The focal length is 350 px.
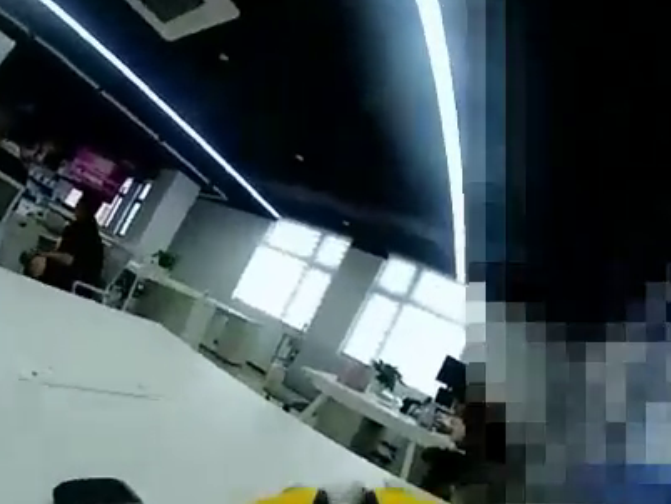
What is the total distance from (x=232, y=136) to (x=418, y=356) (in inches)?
150.22

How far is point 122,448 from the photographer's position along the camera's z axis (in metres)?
0.331

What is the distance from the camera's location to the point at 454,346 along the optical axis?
4548 millimetres

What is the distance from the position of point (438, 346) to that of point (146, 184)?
631.7cm

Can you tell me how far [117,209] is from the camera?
636.4 cm

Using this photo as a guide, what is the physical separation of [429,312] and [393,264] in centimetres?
97.4

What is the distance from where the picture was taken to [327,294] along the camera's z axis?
17.982 ft

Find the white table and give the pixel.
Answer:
[2, 384]

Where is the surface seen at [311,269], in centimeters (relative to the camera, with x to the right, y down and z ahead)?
(-39.7, 28.6, 579.4)

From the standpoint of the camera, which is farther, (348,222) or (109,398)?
(348,222)

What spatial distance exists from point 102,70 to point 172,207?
3.306 meters

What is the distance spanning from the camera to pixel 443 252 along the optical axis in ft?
15.008

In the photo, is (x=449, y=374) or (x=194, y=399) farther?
(x=449, y=374)

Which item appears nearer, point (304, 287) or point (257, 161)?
point (257, 161)

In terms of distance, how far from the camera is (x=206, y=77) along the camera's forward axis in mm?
3039

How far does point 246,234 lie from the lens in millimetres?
6436

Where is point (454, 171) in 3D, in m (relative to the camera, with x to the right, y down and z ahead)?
(0.906, -0.655, 2.579)

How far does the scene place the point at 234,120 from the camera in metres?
3.729
